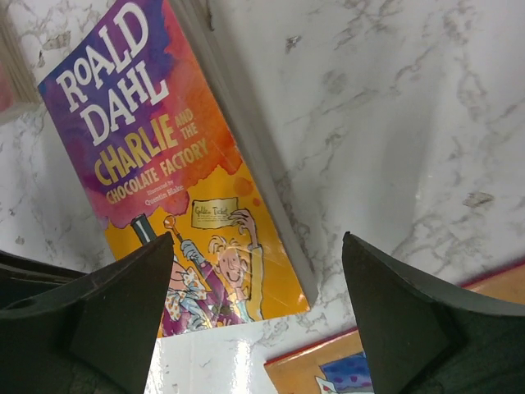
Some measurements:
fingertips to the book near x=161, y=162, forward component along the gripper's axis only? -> 5.8 centimeters
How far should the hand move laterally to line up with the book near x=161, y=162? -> 5.7 centimeters to the left
